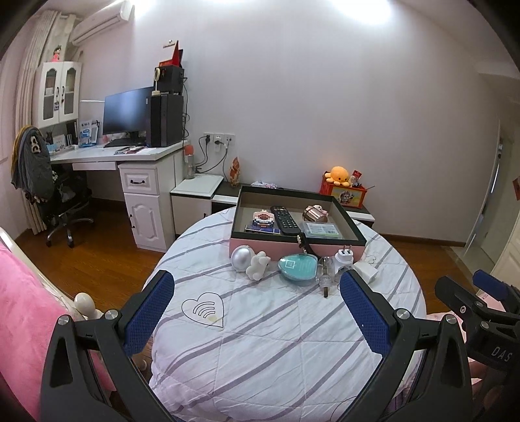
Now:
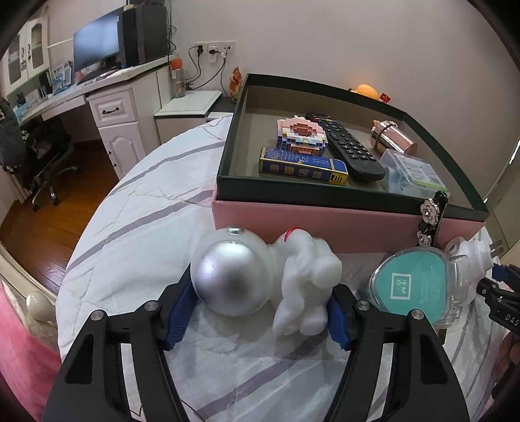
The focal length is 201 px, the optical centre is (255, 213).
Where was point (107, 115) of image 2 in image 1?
[134, 184]
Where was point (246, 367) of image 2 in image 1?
[237, 285]
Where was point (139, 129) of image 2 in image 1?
[159, 202]
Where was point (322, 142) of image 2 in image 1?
[271, 222]
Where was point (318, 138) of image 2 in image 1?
[269, 220]
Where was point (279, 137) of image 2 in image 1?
[253, 220]
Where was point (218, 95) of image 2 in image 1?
[220, 180]
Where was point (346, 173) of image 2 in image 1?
[279, 233]
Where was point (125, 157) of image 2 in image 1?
[143, 222]
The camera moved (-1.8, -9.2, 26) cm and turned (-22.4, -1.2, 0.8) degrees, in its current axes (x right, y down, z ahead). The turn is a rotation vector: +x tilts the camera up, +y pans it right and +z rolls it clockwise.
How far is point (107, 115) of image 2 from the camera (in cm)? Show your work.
Same point in image 1: (134, 184)
Lens distortion: too large to triangulate
Estimated depth: about 70.7 cm
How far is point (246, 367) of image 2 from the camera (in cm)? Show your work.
Same point in image 1: (237, 285)
Lens distortion: too large to triangulate
Estimated depth: about 8.2 cm
